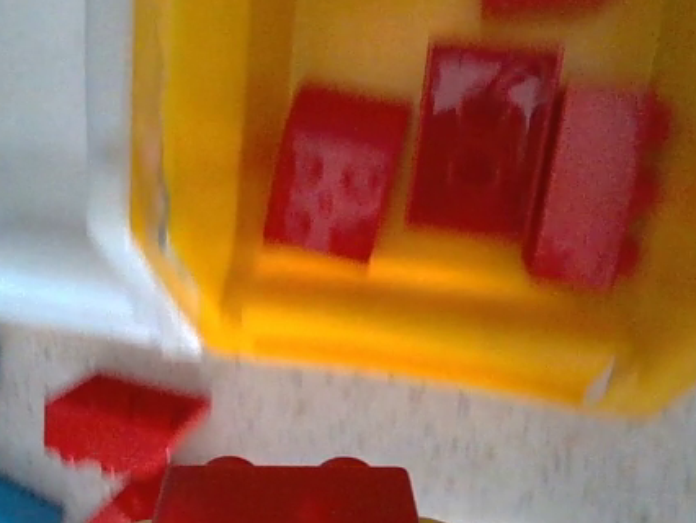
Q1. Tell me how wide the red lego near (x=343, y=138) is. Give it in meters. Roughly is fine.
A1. It's about 0.03 meters across.

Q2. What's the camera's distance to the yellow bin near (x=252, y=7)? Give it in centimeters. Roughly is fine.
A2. The yellow bin near (x=252, y=7) sits about 15 centimeters away.

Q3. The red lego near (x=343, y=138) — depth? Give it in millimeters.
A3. It's about 173 millimeters away.

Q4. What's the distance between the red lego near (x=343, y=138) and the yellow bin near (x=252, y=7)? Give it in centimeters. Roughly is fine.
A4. About 4 centimeters, straight-line.

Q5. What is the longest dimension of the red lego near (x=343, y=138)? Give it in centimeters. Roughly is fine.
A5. It's 4 centimeters long.

